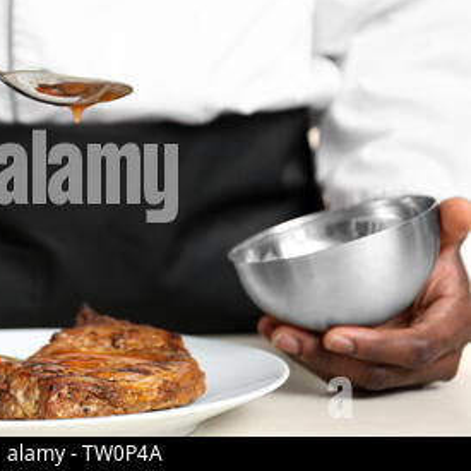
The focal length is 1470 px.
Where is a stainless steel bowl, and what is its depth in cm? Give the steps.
Pixel: (343, 262)
Edges: (244, 286), (439, 238)
Size in the image = √((439 - 244)² + (286 - 238)²) = 201 px
Actual size ≈ 10.4 cm
Distance = focal length · actual size / size in the image = 1470 · 10.4 / 201 = 76.1 cm
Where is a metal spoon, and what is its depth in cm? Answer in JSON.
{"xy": [17, 77], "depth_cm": 77.9}
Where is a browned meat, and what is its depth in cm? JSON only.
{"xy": [98, 374], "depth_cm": 71.3}
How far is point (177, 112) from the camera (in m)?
0.95
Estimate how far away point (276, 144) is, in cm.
98.1
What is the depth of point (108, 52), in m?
0.96
